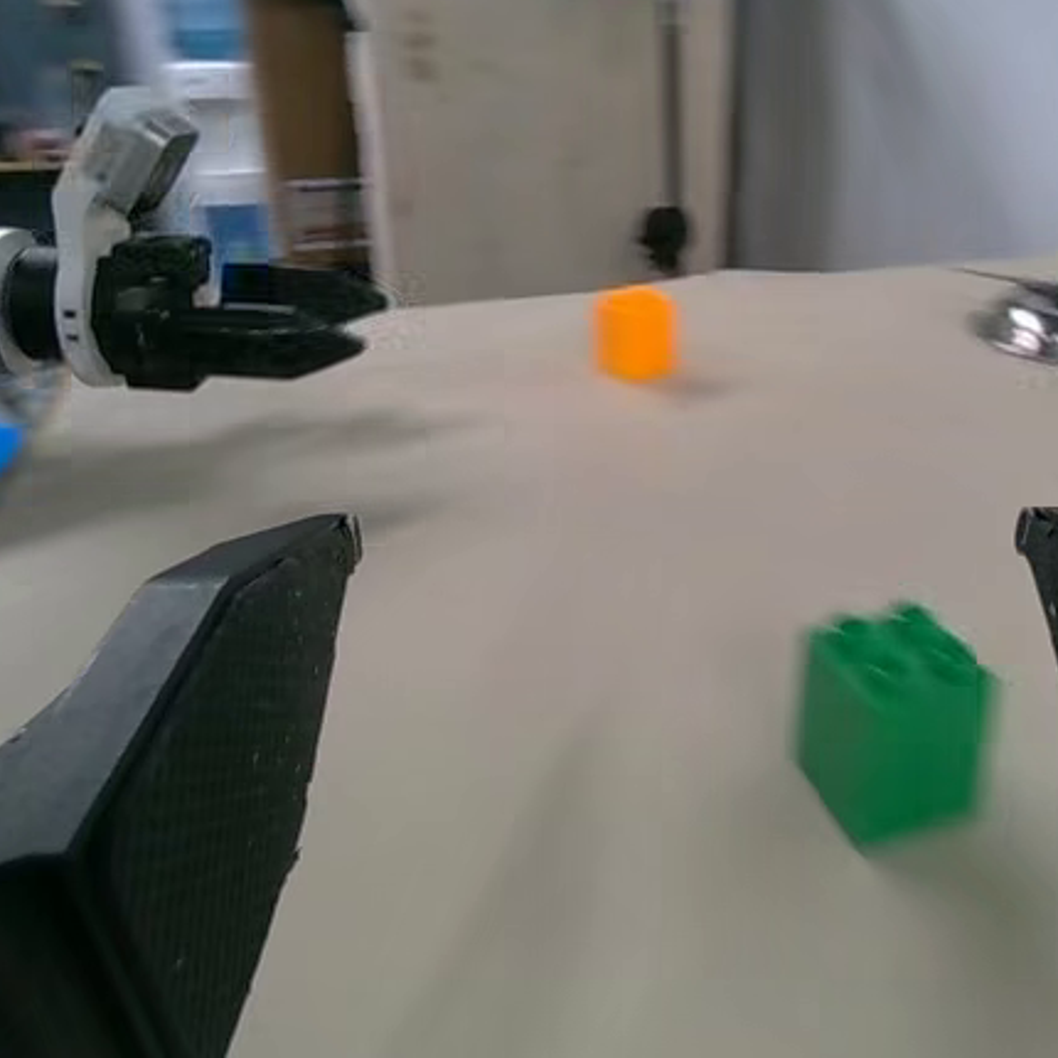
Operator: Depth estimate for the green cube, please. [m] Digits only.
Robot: 0.213
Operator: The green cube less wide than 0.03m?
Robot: no
